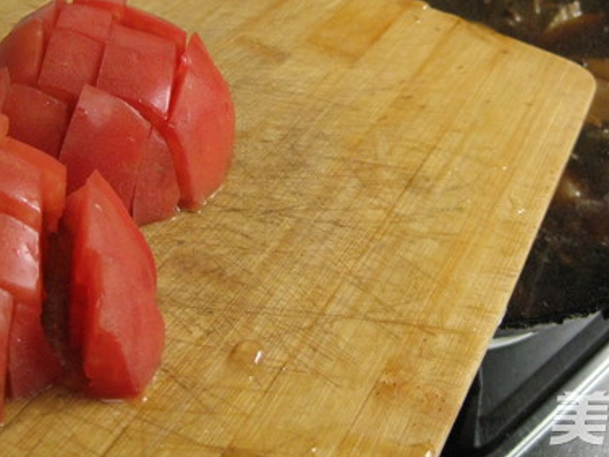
- open gripper how much for the scored tomato half at x=135, y=85? (Unit: cm) A rough figure will do.
- 8 centimetres
- the depth at the scored tomato half at x=135, y=85? (Unit: cm) A rough figure will do.
- 34 centimetres
